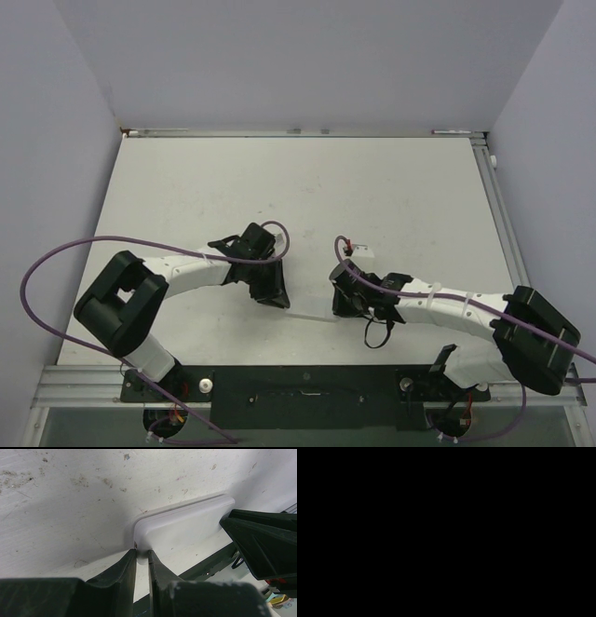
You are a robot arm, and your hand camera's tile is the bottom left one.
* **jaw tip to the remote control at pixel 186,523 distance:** 2.0 inches
